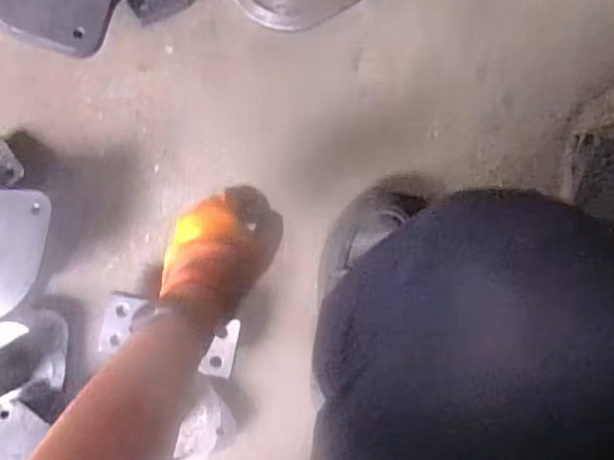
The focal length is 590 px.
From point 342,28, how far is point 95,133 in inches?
11.89

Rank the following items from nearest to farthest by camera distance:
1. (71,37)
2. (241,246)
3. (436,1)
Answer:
(241,246), (71,37), (436,1)

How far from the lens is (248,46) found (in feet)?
2.17

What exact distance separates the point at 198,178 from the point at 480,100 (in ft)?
1.08

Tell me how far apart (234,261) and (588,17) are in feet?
1.61

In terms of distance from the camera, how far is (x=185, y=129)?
671 mm

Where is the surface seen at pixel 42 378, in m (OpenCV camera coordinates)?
(-0.297, 0.167, 0.649)

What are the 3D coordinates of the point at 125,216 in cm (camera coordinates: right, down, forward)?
(-20.8, -1.5, 66.3)

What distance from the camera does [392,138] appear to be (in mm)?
662

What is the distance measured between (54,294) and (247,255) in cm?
28.9

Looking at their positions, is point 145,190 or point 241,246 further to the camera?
point 145,190

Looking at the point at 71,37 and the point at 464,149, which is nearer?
the point at 71,37

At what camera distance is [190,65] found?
66.7 centimetres

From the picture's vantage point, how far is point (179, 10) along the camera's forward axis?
2.151ft

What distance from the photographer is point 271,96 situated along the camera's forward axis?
26.26 inches

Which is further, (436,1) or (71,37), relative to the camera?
(436,1)

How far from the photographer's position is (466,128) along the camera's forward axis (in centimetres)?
65.6

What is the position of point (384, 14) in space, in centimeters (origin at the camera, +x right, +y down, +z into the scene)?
(8.4, -23.7, 64.7)

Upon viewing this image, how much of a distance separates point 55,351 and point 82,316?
49 millimetres

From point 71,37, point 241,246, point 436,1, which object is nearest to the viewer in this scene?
point 241,246

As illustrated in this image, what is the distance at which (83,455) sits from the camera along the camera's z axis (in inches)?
13.03

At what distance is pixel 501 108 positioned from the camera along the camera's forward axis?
66.3 centimetres

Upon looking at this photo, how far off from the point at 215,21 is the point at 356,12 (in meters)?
0.16
